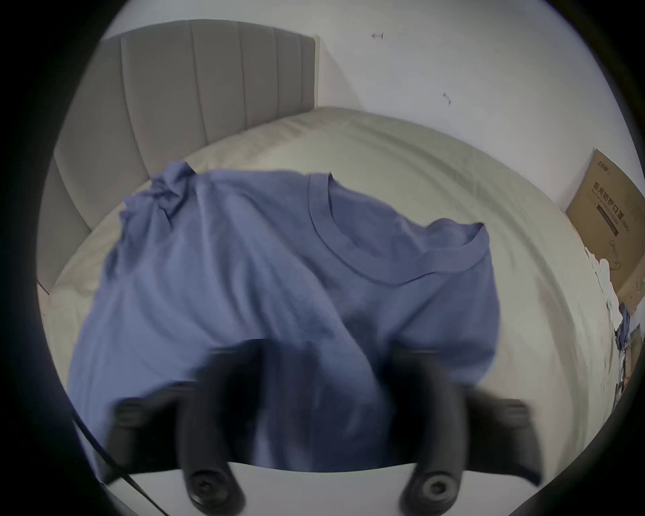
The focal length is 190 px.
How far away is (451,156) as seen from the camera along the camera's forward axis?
35.1 centimetres

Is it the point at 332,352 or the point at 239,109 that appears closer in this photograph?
the point at 332,352

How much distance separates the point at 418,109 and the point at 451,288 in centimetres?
85.2

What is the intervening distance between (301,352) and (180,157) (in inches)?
17.31

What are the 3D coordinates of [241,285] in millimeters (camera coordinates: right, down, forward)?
(-64, 21, 140)

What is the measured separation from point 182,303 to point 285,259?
9.8 centimetres

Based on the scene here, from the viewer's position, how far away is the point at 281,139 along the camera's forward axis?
12.52 inches

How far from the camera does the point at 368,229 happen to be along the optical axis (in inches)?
7.25

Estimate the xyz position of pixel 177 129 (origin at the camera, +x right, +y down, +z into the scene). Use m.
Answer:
(-0.297, -0.265, 0.252)

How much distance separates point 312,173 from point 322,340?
0.624 ft

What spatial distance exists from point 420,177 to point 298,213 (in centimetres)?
18.3

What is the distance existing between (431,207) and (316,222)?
0.131m

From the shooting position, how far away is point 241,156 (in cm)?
26.3

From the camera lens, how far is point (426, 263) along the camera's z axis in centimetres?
15.7

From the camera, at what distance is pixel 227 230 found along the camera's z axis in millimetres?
172

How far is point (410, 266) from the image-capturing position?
157 mm

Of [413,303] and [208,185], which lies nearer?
[413,303]

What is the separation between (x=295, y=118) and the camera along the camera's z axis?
473 mm

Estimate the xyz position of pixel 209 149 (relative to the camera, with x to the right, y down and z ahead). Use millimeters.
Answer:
(-236, -227, 308)

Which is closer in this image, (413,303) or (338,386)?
(338,386)

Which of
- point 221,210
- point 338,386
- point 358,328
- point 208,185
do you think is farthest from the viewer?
point 208,185

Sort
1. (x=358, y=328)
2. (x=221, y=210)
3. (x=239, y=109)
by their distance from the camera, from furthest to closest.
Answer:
(x=239, y=109)
(x=221, y=210)
(x=358, y=328)

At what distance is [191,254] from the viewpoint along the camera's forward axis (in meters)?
0.158
